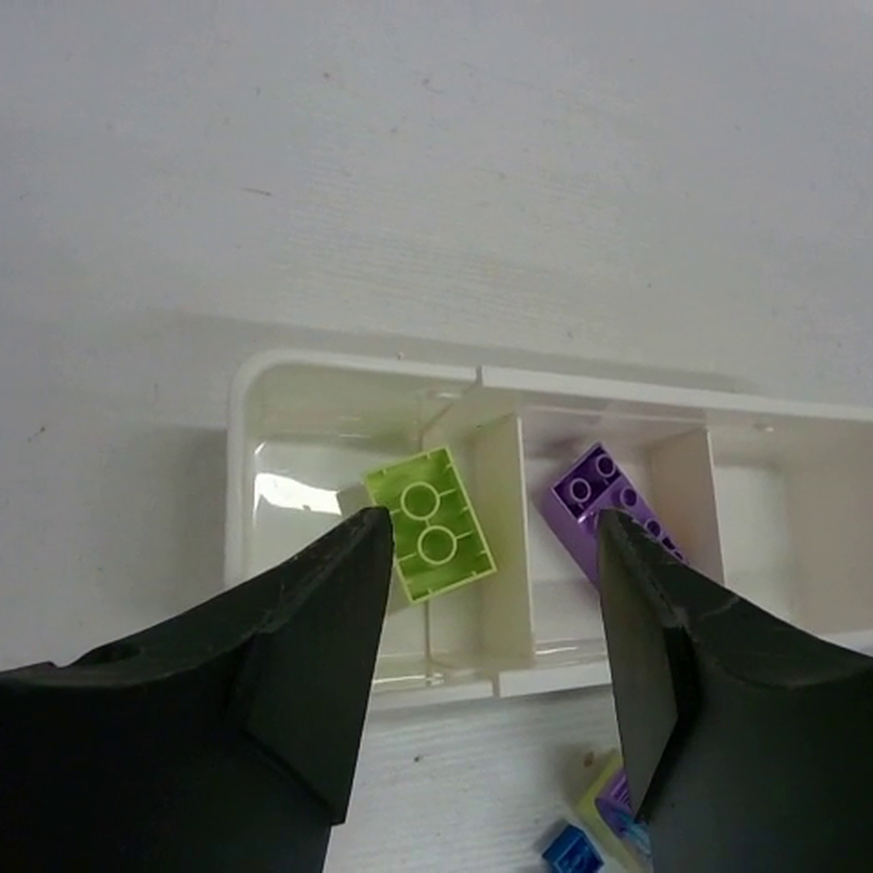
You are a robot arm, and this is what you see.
- Which direction and how far sideways to align the fingertips with the white container tray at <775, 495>? Tell me briefly.
- Close to 5.0 inches right.
- In the photo, does the purple lego at <593, 486> appear to the left of the hand?
- No.
- Does the green brick appear on the right-hand side relative to the gripper?
- No.
